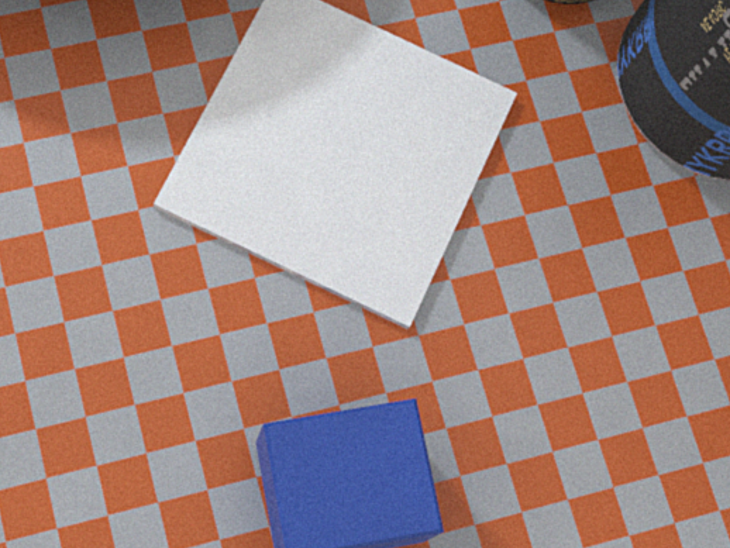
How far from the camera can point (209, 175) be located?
1.419 feet

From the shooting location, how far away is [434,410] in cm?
42.5

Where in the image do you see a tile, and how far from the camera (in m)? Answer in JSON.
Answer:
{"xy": [337, 152], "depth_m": 0.441}

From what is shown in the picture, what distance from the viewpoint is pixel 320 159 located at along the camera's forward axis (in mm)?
439

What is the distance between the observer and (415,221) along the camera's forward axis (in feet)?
1.44

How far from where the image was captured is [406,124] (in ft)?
1.47

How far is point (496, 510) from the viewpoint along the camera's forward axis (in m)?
0.42

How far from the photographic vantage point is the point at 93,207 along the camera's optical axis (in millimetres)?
428

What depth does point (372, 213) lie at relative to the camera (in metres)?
0.44

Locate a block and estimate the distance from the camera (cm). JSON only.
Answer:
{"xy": [347, 483], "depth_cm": 38.0}

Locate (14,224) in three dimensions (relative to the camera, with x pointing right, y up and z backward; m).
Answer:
(-0.109, 0.015, -0.423)

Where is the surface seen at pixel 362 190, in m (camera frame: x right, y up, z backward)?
(-0.001, 0.027, -0.438)
